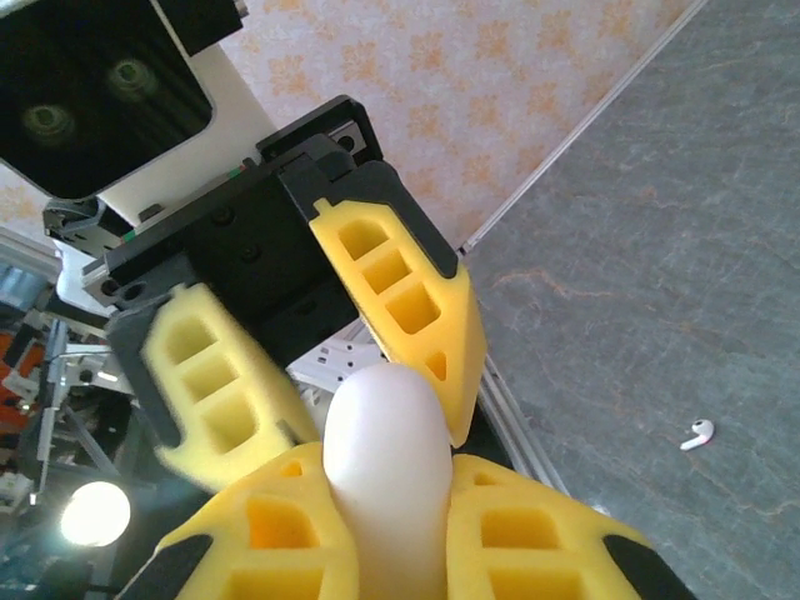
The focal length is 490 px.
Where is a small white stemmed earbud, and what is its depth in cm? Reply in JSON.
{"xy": [699, 435], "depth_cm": 41.0}
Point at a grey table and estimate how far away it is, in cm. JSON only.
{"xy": [650, 250], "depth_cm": 52.4}
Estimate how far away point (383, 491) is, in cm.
7.3
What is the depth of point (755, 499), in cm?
36.5
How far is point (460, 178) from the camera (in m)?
0.783
